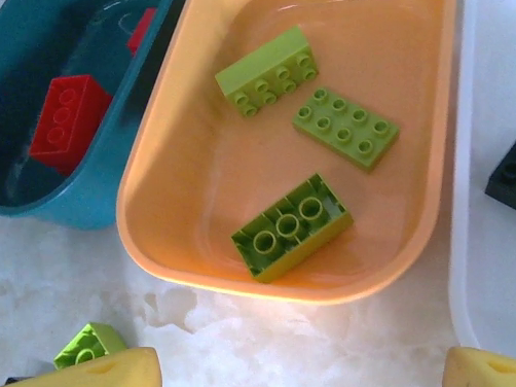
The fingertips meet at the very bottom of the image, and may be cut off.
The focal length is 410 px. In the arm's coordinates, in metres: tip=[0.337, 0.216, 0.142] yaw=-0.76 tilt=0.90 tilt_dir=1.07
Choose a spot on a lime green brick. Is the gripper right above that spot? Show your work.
Lime green brick: at (358, 134)
Spot straight below the gripper: (377, 381)
Offset right in the picture: about 0.001 m
Offset up in the picture: about 0.139 m
Picture right, in the arm's axes = (cos(yaw), sin(yaw)) = (cos(-0.76), sin(-0.76)) = (0.725, -0.689)
Picture up, in the arm's axes = (-sin(yaw), cos(yaw)) = (0.689, 0.725)
Move = offset right * picture right + offset up * picture up = 0.001 * (0.725, -0.689) + 0.139 * (0.689, 0.725) = (0.096, 0.100) m
New position = tip + move = (0.337, 0.216) + (0.096, 0.100) = (0.433, 0.316) m
Length of the move = sqrt(0.096^2 + 0.100^2) = 0.139 m
Lined up (within 0.02 m)? 0.139 >= 0.02, so no
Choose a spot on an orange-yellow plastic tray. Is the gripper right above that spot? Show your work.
Orange-yellow plastic tray: at (208, 167)
Spot straight below the gripper: (377, 381)
Offset right in the picture: about -0.102 m
Offset up in the picture: about 0.135 m
Picture right, in the arm's axes = (cos(yaw), sin(yaw)) = (cos(-0.76), sin(-0.76)) = (0.725, -0.689)
Picture up, in the arm's axes = (-sin(yaw), cos(yaw)) = (0.689, 0.725)
Move = offset right * picture right + offset up * picture up = -0.102 * (0.725, -0.689) + 0.135 * (0.689, 0.725) = (0.019, 0.168) m
New position = tip + move = (0.337, 0.216) + (0.019, 0.168) = (0.356, 0.384) m
Length of the move = sqrt(0.019^2 + 0.168^2) = 0.169 m
Lined up (within 0.02 m)? 0.169 >= 0.02, so no
